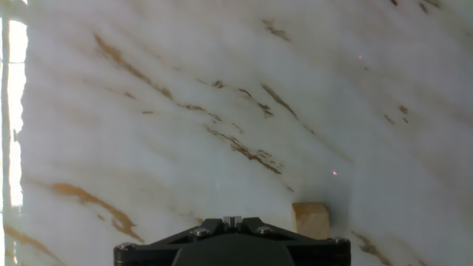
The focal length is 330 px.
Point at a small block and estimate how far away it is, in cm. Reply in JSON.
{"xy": [311, 220], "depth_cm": 31.3}
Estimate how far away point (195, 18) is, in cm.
32.4
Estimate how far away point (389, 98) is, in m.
0.33
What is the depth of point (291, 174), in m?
0.34
